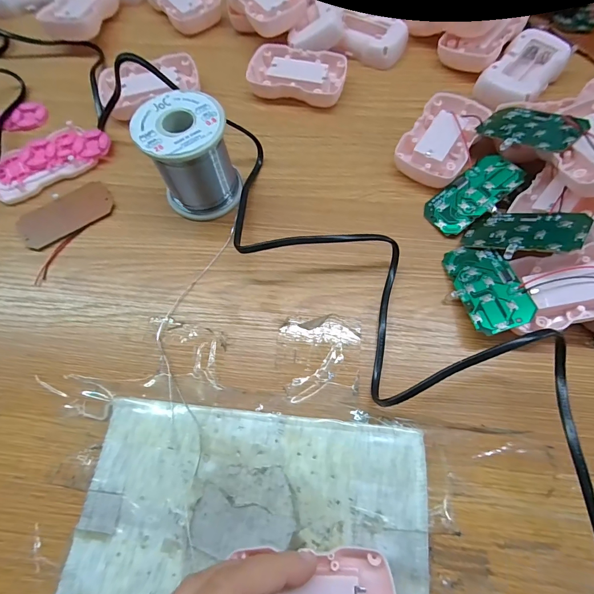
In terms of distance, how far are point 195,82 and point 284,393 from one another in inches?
12.22

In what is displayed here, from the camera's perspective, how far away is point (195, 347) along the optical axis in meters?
0.242

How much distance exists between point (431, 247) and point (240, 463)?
0.678 feet

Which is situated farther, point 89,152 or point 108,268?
point 89,152

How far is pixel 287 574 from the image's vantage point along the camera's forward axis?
0.147m

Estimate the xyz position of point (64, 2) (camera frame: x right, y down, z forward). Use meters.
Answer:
(-0.241, -0.303, 0.400)

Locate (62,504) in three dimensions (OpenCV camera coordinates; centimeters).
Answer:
(-14.4, 12.8, 20.4)

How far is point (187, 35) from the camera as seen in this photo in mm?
397

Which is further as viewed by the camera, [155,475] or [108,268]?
[108,268]

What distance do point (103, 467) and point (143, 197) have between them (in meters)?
0.213

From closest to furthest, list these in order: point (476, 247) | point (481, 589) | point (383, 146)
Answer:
point (481, 589) < point (476, 247) < point (383, 146)

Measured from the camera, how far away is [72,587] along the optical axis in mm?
179

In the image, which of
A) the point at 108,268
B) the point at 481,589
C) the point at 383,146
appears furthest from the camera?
the point at 383,146

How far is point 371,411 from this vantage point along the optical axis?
21.5cm

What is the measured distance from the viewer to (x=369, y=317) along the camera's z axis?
0.802 ft

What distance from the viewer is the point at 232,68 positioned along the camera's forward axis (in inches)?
14.45

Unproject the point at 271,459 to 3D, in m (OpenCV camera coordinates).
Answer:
(-0.015, 0.100, 0.201)

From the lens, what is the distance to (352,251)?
0.892 feet

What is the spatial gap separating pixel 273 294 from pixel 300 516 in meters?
0.148

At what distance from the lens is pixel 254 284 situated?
263mm

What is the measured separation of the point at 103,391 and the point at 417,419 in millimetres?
210

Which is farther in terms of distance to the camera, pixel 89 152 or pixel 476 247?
pixel 89 152

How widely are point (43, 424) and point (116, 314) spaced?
8.5 cm
